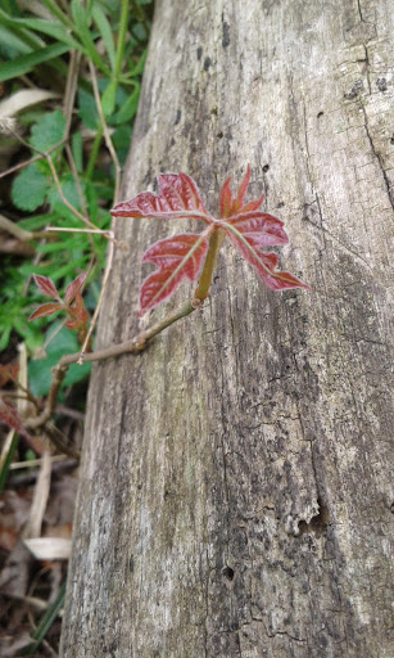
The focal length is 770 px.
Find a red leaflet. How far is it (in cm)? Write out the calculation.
Position in the image: (166, 201)
Opposite edges: (111, 211), (199, 197)
Span in the image = √((199 − 111)² + (211 − 197)²) = 89 px
Physical span ≈ 3.0 cm
Depth = focal length × physical span / span in the image = 770 × 3.0 / 89 = 26.0 cm
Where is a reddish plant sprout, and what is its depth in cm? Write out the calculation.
Position in the image: (198, 246)
Opposite edges: (111, 212), (288, 240)
Span in the image = √((288 − 111)² + (240 − 212)²) = 179 px
Physical span ≈ 5.9 cm
Depth = focal length × physical span / span in the image = 770 × 5.9 / 179 = 25.4 cm
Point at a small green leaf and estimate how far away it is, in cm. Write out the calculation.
Position in the image: (30, 188)
Opposite edges: (23, 210), (35, 165)
Span in the image = √((35 − 23)² + (210 − 165)²) = 47 px
Physical span ≈ 2.6 cm
Depth = focal length × physical span / span in the image = 770 × 2.6 / 47 = 42.6 cm
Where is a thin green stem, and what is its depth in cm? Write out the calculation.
Position in the image: (209, 265)
Opposite edges: (200, 300), (218, 229)
Span in the image = √((218 − 200)² + (300 − 229)²) = 73 px
Physical span ≈ 2.5 cm
Depth = focal length × physical span / span in the image = 770 × 2.5 / 73 = 26.4 cm
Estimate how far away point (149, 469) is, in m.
0.296
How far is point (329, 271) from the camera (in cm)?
28.5
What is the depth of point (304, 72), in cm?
32.3
